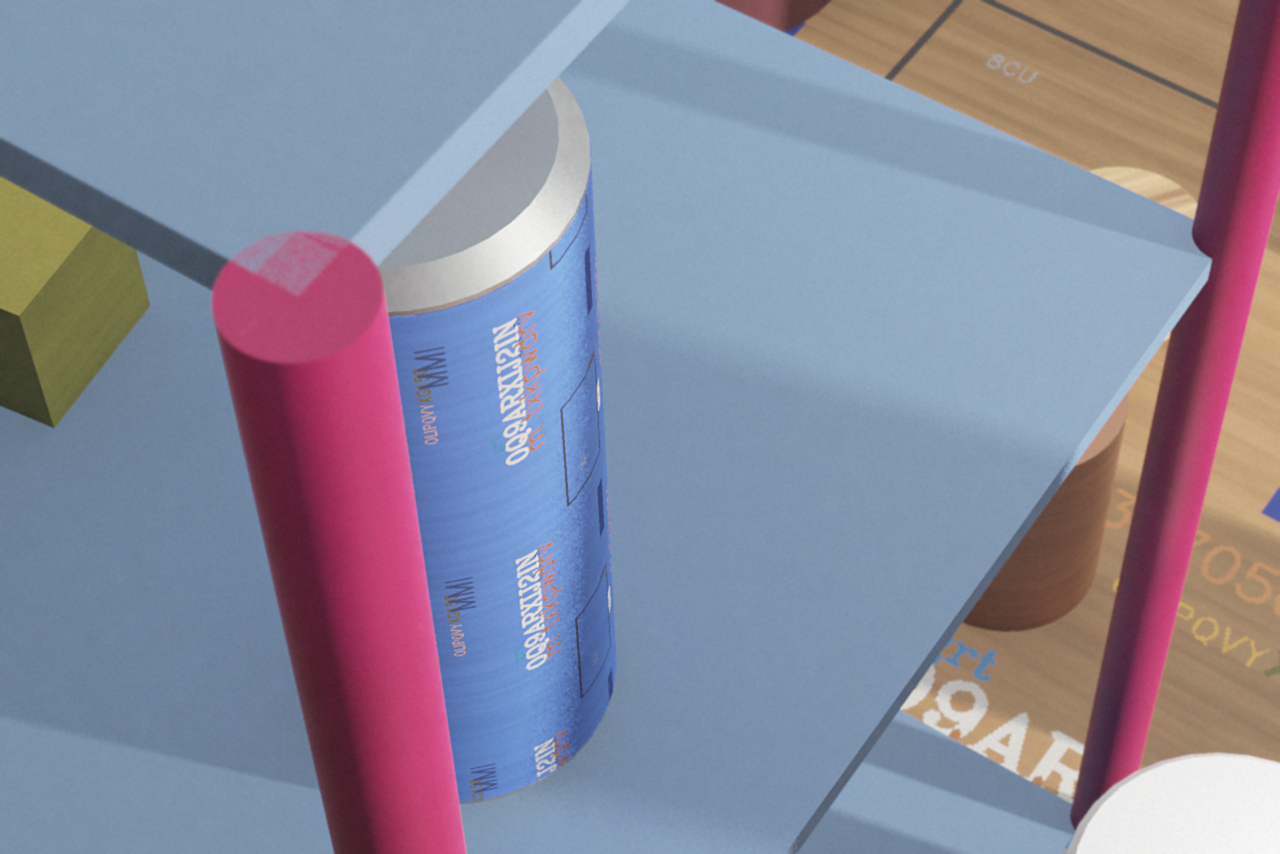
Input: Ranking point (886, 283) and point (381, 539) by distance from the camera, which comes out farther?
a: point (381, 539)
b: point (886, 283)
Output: b: point (886, 283)
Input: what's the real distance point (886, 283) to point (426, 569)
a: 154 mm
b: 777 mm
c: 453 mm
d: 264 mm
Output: a: 154 mm
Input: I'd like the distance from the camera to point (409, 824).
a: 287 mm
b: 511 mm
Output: a: 287 mm
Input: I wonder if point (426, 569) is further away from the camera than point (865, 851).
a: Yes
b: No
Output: b: No
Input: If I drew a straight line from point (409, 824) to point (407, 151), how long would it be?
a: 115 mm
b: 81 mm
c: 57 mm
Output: b: 81 mm
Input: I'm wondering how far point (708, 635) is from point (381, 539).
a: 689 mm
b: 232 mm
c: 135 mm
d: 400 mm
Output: b: 232 mm
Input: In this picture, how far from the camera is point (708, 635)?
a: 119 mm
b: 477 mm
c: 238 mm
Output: b: 477 mm
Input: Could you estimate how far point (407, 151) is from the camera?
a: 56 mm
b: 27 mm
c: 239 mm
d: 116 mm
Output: c: 239 mm
